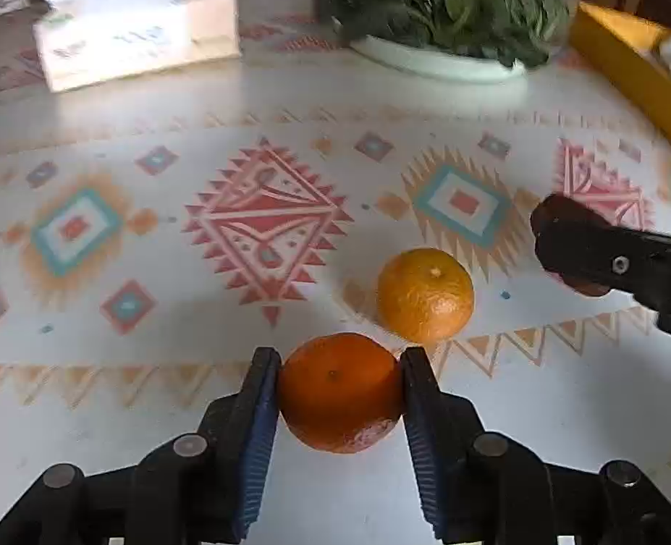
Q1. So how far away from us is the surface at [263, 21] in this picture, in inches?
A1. 13.0

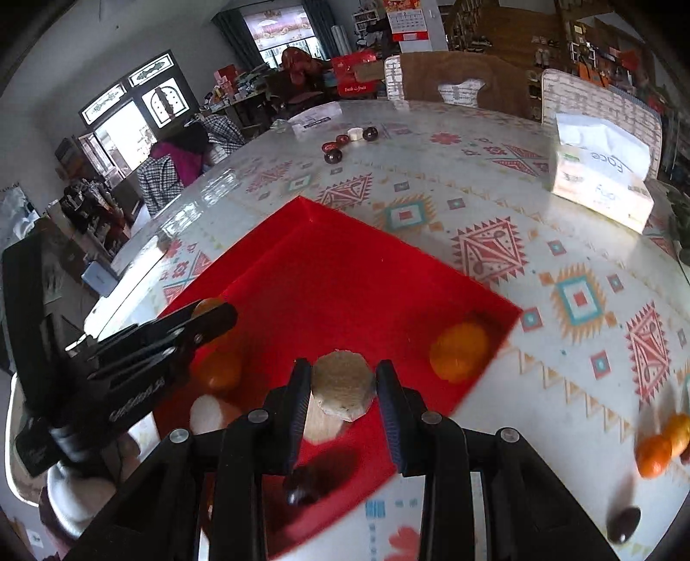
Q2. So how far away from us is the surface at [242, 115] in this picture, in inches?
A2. 120.1

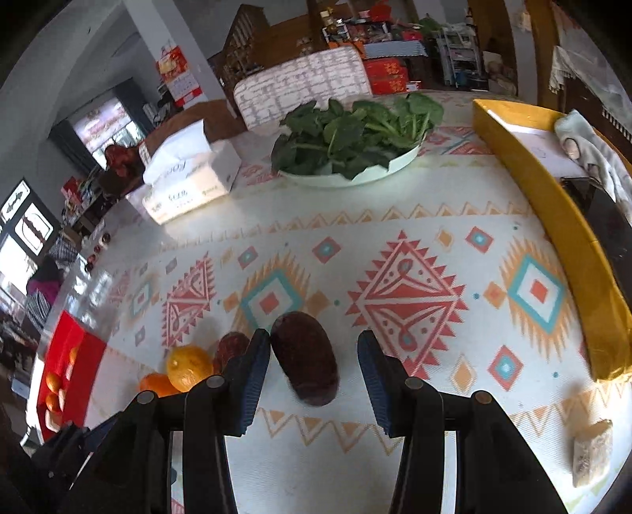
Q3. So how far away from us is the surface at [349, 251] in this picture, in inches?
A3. 6.7

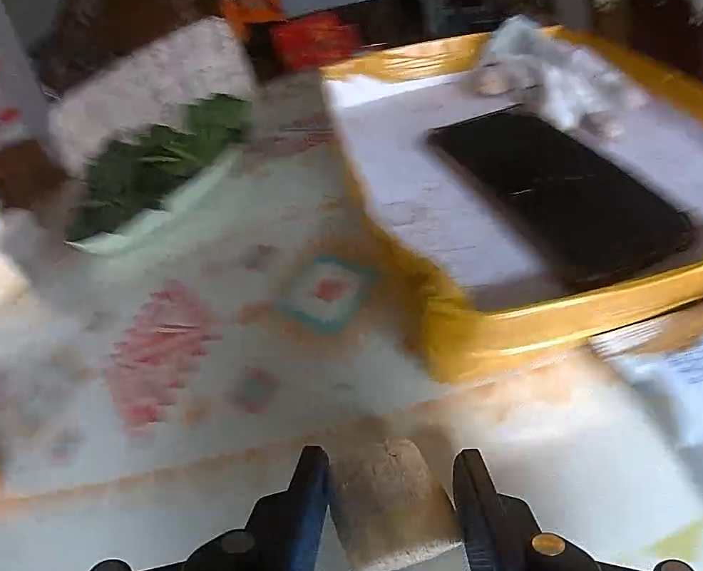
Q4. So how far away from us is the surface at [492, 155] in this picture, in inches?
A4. 8.8

